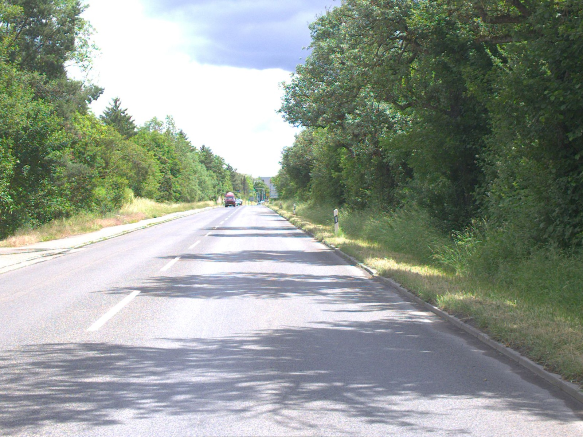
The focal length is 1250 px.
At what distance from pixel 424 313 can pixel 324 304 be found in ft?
6.37

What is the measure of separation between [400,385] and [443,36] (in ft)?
68.2

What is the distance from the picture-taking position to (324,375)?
1076 centimetres

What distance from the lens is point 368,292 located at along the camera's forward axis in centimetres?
2025

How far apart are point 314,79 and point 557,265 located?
34272mm

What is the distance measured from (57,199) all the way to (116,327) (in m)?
43.2

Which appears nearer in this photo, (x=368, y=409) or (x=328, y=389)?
(x=368, y=409)

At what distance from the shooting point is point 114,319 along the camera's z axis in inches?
621

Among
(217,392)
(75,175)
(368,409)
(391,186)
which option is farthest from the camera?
(75,175)

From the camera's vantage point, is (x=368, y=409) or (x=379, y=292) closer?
(x=368, y=409)

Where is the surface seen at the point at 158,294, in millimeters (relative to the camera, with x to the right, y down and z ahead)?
(-2118, 1195, 19802)

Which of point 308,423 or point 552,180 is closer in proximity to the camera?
point 308,423

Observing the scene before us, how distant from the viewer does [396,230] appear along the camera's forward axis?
42.9 meters

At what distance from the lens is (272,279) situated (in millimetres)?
23722

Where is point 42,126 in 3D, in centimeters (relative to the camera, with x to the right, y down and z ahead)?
(-1015, -373, 5067)

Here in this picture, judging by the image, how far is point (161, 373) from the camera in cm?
1100

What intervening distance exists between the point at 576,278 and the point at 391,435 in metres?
11.4

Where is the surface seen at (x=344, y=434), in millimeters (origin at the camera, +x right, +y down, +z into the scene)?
(343, 1382, 8056)

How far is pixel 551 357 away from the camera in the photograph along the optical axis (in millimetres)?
11021

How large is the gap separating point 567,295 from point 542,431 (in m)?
10.1

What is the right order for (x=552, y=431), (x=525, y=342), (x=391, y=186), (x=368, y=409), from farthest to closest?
1. (x=391, y=186)
2. (x=525, y=342)
3. (x=368, y=409)
4. (x=552, y=431)

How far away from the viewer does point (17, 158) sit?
47541 mm

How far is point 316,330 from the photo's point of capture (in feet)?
47.0
